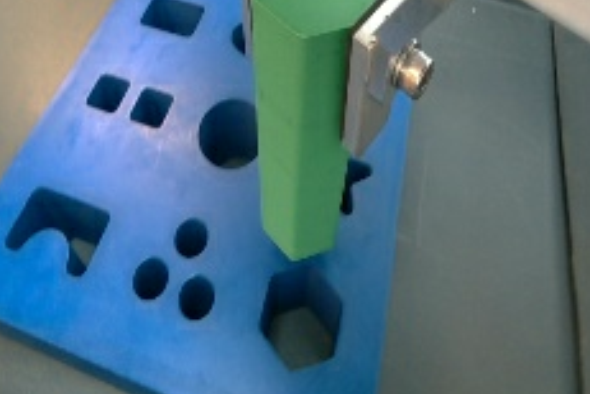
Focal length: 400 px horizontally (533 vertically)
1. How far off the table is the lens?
9.9 inches
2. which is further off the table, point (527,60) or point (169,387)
point (169,387)
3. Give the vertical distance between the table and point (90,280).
2.0 inches
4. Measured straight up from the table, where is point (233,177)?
2.0 inches
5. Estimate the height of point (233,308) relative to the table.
2.0 inches
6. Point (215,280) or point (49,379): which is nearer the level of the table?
point (49,379)
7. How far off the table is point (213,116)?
1.7 inches
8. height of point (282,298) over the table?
0.9 inches
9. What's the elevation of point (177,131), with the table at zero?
2.0 inches
